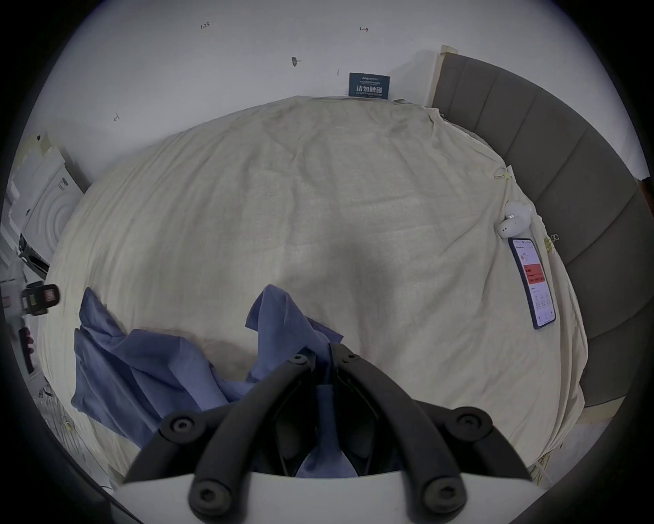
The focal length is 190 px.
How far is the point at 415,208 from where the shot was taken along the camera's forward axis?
27.0cm

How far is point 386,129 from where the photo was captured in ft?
1.33

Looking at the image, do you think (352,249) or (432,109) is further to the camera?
(432,109)

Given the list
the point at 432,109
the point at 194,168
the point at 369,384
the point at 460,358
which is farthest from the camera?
the point at 432,109

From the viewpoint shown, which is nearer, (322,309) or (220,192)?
(322,309)

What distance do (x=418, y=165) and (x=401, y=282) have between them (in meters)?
0.26

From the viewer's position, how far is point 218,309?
20.6 cm

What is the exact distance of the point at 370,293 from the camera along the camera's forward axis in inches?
8.41

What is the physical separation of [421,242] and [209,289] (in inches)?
11.28

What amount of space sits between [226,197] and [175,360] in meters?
0.26

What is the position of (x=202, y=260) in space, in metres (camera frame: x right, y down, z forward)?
(-0.176, -0.002, 0.236)

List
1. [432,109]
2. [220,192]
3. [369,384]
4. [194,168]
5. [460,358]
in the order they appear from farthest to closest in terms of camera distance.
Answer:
[432,109], [194,168], [220,192], [460,358], [369,384]

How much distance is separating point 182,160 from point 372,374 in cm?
62.4

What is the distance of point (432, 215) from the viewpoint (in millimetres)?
264

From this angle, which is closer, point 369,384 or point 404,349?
point 369,384

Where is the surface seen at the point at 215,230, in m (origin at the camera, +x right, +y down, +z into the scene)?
(-0.169, -0.048, 0.259)

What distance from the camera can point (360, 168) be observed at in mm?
319

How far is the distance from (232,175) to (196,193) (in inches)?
3.16

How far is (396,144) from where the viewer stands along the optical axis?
0.37 metres

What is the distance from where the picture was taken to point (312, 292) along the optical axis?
0.709 ft

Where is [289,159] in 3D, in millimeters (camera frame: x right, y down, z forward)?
(-73, -201, 338)

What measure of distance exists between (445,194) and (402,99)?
0.70m

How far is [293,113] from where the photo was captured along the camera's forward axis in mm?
487
